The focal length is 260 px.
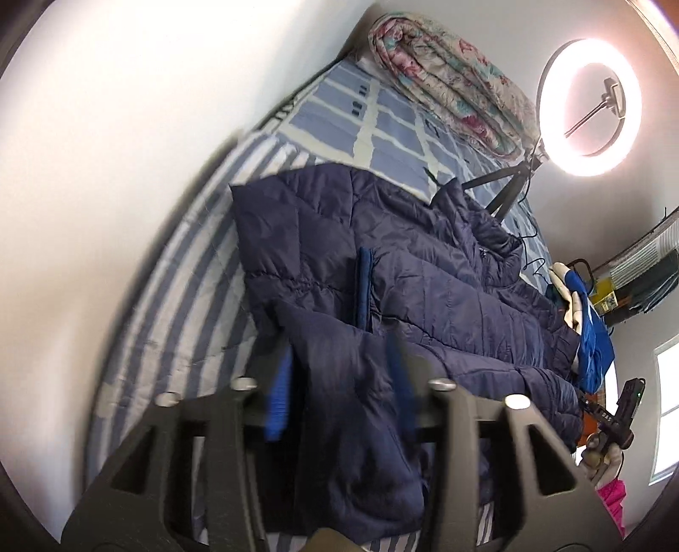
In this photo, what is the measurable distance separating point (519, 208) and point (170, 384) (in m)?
1.104

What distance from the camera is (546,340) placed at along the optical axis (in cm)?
37.8

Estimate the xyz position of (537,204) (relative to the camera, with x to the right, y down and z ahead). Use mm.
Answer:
(1448, -471, 1476)

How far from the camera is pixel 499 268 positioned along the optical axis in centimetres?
37.2

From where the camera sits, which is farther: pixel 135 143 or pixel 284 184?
pixel 284 184

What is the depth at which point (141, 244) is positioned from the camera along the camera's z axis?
15.4 centimetres

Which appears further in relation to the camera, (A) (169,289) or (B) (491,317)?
(B) (491,317)

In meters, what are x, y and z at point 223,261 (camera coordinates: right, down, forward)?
(-0.094, -0.006, 0.194)

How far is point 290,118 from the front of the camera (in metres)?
0.351

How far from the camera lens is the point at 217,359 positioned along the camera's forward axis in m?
0.160

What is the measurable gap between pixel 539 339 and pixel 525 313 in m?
0.057

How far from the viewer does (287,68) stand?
287 millimetres

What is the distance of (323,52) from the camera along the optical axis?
434 mm

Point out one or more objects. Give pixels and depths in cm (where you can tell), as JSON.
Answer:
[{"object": "striped bed", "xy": [182, 288], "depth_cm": 16.6}, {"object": "navy quilted puffer jacket", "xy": [424, 271], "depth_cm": 26.6}, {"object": "tripod", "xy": [589, 114]}]

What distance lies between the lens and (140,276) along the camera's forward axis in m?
0.158

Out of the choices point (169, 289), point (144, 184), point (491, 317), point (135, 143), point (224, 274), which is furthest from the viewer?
point (491, 317)

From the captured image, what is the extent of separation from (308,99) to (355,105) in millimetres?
134

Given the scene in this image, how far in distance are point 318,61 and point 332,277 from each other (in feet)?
1.766
